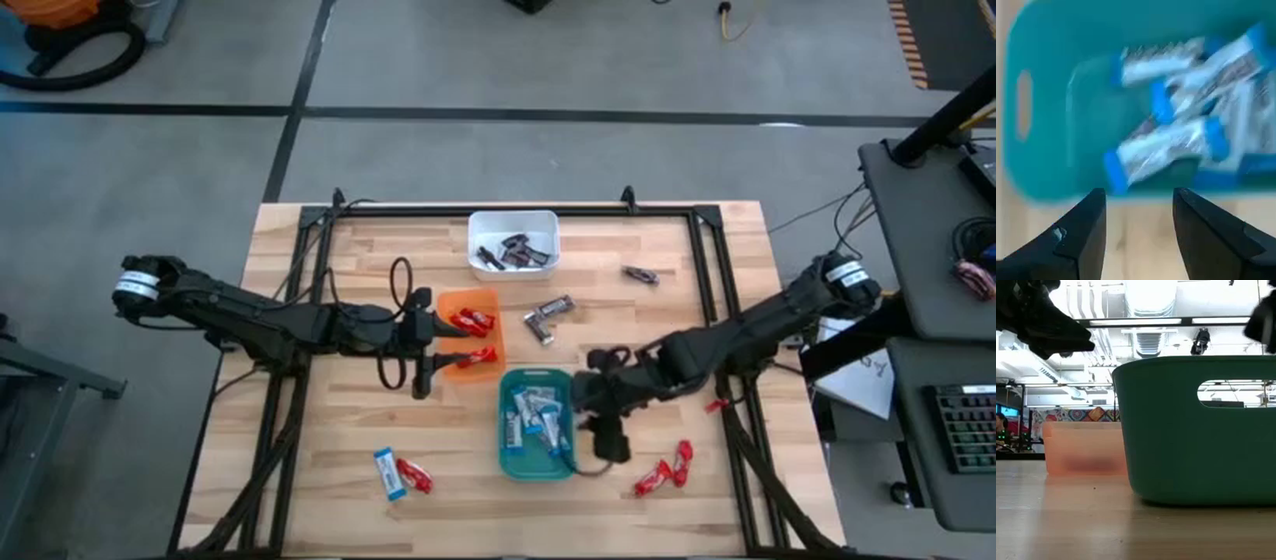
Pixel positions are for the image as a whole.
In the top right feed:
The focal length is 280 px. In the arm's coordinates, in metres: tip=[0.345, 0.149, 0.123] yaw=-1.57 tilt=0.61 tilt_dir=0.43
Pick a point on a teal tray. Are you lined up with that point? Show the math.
Teal tray: at (1091, 117)
Spot straight below the gripper: (1177, 205)
Offset right in the picture: about -0.071 m
Offset up in the picture: about 0.076 m
Picture right, in the arm's axes = (cos(yaw), sin(yaw)) = (cos(-1.57), sin(-1.57)) = (0.001, -1.000)
Picture up, in the arm's axes = (-sin(yaw), cos(yaw)) = (1.000, 0.001)
Move = offset right * picture right + offset up * picture up = -0.071 * (0.001, -1.000) + 0.076 * (1.000, 0.001) = (0.076, 0.071) m
Goal = tip + move = (0.345, 0.149) + (0.076, 0.071) = (0.421, 0.220) m
Length of the move = sqrt(0.076^2 + 0.071^2) = 0.104 m
Lined up (within 0.02 m)? 0.104 >= 0.02, so no
